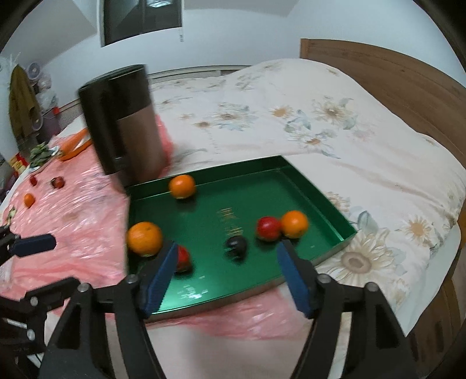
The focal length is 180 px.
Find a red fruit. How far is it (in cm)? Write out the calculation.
Pixel: (267, 229)
Opposite edges: (267, 241), (269, 216)
Size in pixels = sqrt((269 - 267)^2 + (241 - 216)^2) = 25 px
True size: about 3.3 cm
Depth = focal length * true size / size in pixels = 180 * 3.3 / 25 = 23.8 cm
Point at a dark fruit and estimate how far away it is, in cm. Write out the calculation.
Pixel: (236, 244)
Opposite edges: (225, 246), (247, 246)
Size in pixels = 247 - 225 = 22 px
True size: about 2.6 cm
Depth = focal length * true size / size in pixels = 180 * 2.6 / 22 = 21.3 cm
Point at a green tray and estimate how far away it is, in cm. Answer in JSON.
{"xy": [235, 194], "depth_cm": 30.8}
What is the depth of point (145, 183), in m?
0.286
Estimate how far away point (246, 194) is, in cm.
30.8
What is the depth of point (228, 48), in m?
1.450
